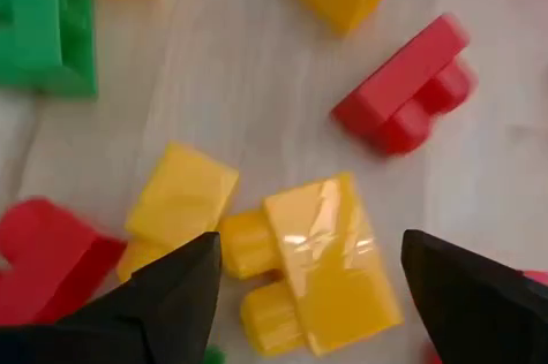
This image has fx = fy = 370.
hand lateral shift for the yellow brick located at (322, 262) ... Right by 0.006 m.
the yellow brick located at (322, 262) camera distance ... 0.141 m.
lateral and vertical fingertip move to the red block located at (16, 262) ... Left by 0.103 m / down by 0.017 m.
